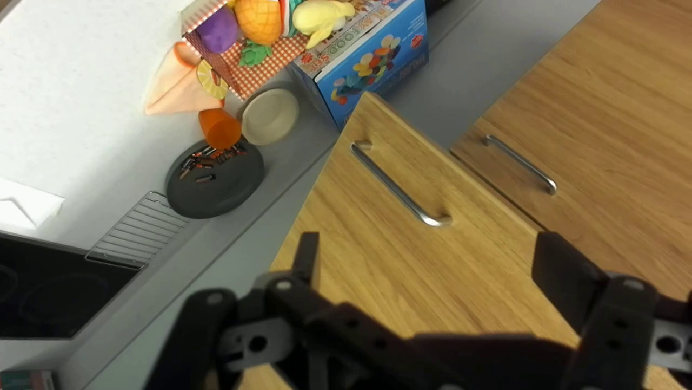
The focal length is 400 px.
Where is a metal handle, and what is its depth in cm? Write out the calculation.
Pixel: (488, 140)
Edge pixels: (484, 136), (556, 190)
Span in the image = √((556 − 484)² + (190 − 136)²) = 90 px
Actual span ≈ 10.6 cm
Depth = focal length × actual span / span in the image = 400 × 10.6 / 90 = 47.1 cm
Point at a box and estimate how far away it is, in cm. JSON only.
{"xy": [373, 52], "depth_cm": 80.7}
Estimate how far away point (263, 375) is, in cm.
50.2
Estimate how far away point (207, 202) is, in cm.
102.5
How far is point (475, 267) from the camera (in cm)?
32.0
